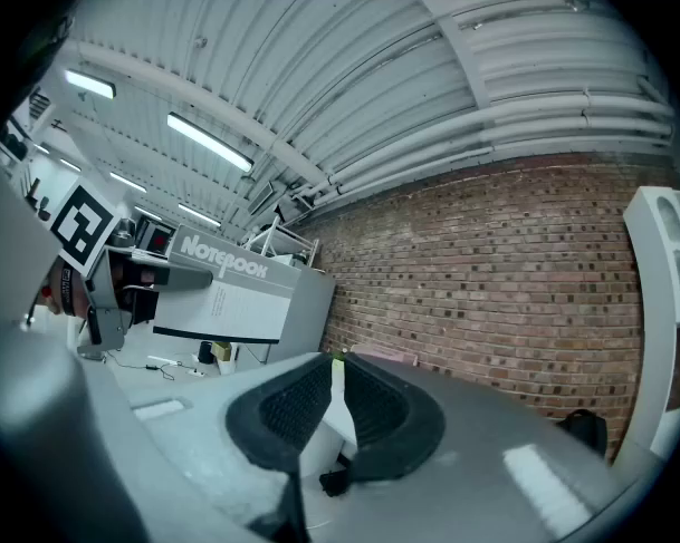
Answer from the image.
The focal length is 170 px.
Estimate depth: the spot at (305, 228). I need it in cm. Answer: Approximately 265.6 cm
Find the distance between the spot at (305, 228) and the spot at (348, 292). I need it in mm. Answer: Approximately 1561 mm
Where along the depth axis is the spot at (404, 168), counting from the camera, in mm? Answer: Approximately 1331 mm
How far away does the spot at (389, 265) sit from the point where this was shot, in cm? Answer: Approximately 135.8 cm
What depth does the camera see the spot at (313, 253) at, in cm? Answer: Approximately 204.0 cm
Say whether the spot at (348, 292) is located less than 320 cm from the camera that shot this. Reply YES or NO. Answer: YES
